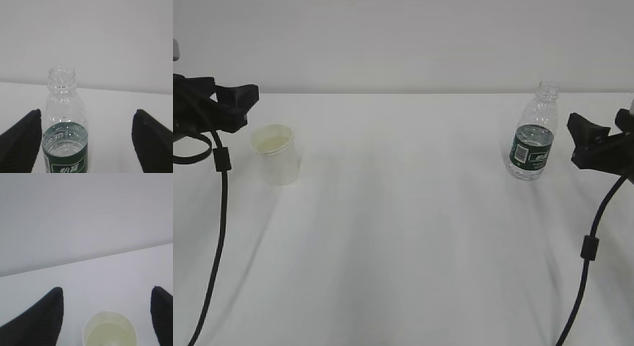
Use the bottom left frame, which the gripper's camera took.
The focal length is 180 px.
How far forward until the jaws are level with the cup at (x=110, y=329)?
That'd be 10.4cm.

